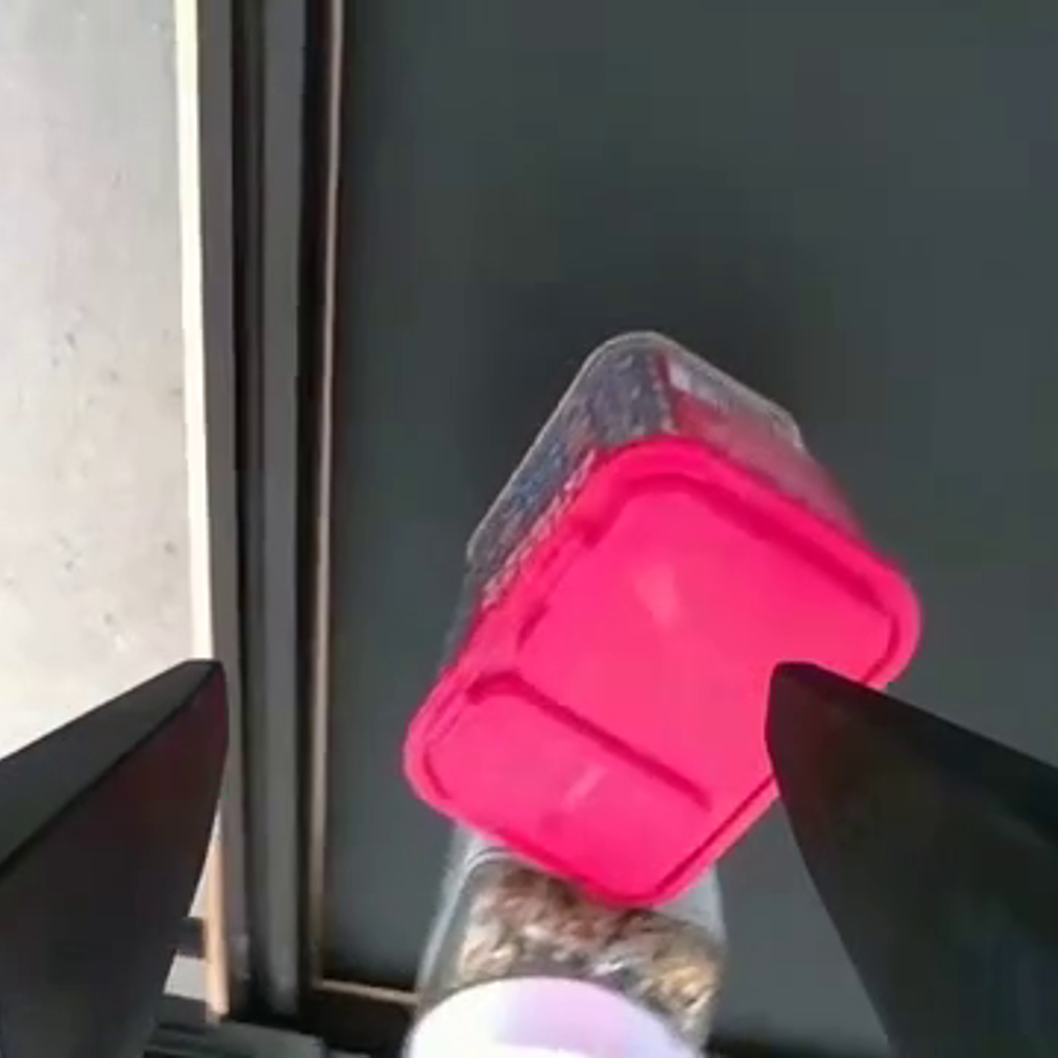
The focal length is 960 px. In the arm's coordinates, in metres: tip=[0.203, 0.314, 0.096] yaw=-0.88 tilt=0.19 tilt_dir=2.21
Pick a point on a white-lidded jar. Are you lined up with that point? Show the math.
White-lidded jar: pixel (571, 956)
Spot straight below the gripper: (526, 647)
Gap right in the image ≈ 0.009 m
Gap up in the image ≈ -0.046 m
Image right, in the arm's axes = (cos(yaw), sin(yaw)) = (cos(-0.88), sin(-0.88)) = (0.637, -0.771)
Image up, in the arm's axes = (-sin(yaw), cos(yaw)) = (0.771, 0.637)
Move = gap right × image right + gap up × image up = 0.009 × (0.637, -0.771) + (-0.046) × (0.771, 0.637) = (-0.030, -0.036) m
Goal = tip + move = (0.203, 0.314) + (-0.030, -0.036) = (0.173, 0.278) m
Distance to move = √((-0.030)² + (-0.036)²) = 0.047 m
Lined up (within 0.02 m)? 0.047 ≥ 0.02, so no
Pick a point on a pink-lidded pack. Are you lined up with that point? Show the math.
Pink-lidded pack: pixel (662, 671)
Spot straight below the gripper: (526, 647)
Gap right in the image ≈ 0.017 m
Gap up in the image ≈ -0.003 m
Image right, in the arm's axes = (cos(yaw), sin(yaw)) = (cos(-0.88), sin(-0.88)) = (0.637, -0.771)
Image up, in the arm's axes = (-sin(yaw), cos(yaw)) = (0.771, 0.637)
Move = gap right × image right + gap up × image up = 0.017 × (0.637, -0.771) + (-0.003) × (0.771, 0.637) = (0.009, -0.015) m
Goal = tip + move = (0.203, 0.314) + (0.009, -0.015) = (0.212, 0.299) m
Distance to move = √(0.009² + (-0.015)²) = 0.017 m
Lined up (within 0.02 m)? 0.017 < 0.02, so yes
